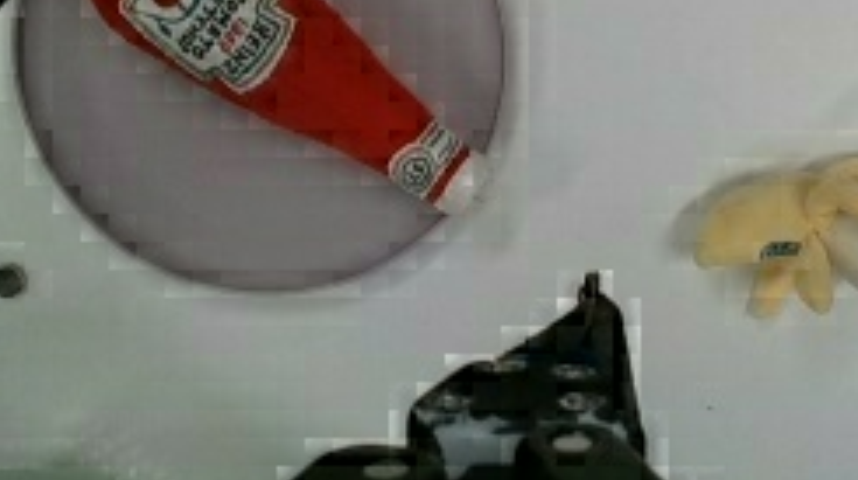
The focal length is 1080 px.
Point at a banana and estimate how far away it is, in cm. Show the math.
Pixel: (814, 229)
Edges: (795, 166), (827, 310)
Apparent span = √((827 - 795)² + (310 - 166)²) = 148 px
Physical span ≈ 7.8 cm
Distance from the camera = focal length × physical span / apparent span = 1080 × 7.8 / 148 = 56.9 cm
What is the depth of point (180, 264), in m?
0.56
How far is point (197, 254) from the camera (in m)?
0.56
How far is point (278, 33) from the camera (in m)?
0.51
